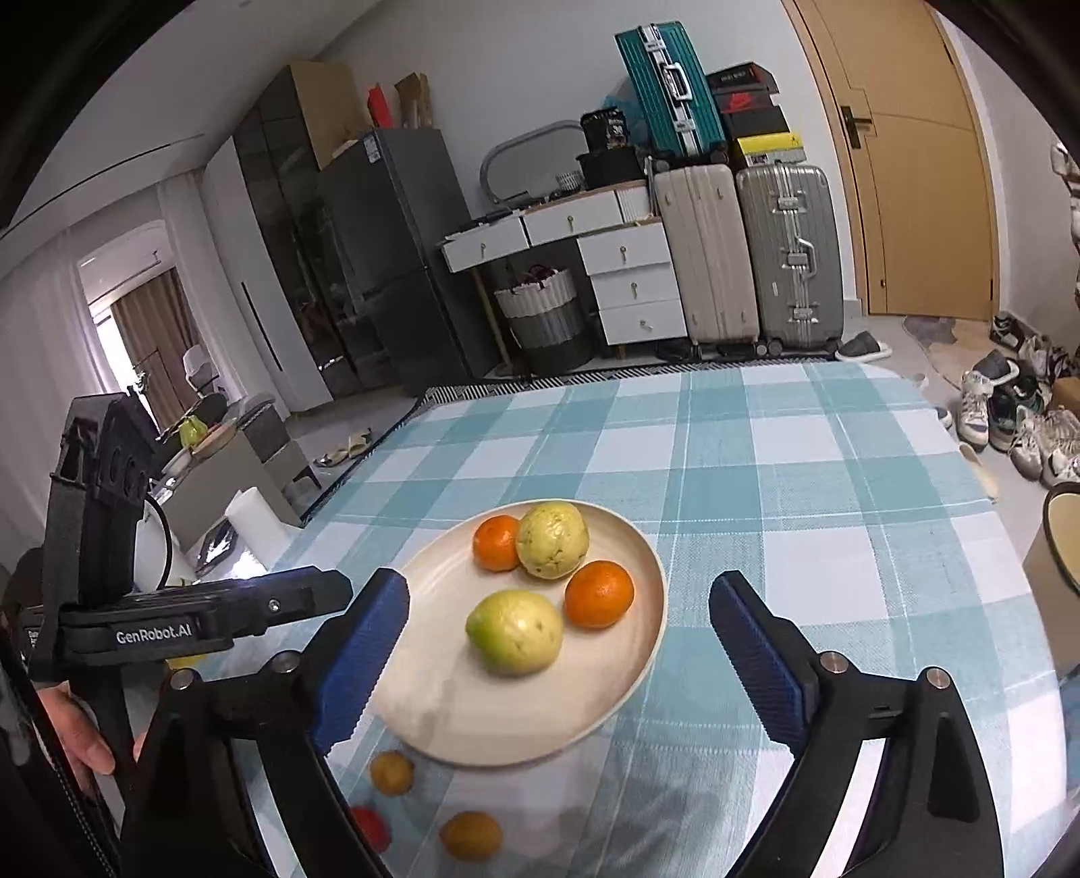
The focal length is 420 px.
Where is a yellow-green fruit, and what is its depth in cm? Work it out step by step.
Location: (553, 535)
Opposite edges: (517, 553), (586, 527)
Apparent span = sqrt((586 - 517)**2 + (553 - 527)**2) = 74 px
True span ~ 4.8 cm
Depth = focal length * true span / apparent span = 420 * 4.8 / 74 = 27.2 cm
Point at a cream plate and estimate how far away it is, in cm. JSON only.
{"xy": [437, 696], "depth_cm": 22.7}
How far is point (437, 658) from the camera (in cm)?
25.3
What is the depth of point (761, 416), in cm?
37.9
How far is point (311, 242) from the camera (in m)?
2.189
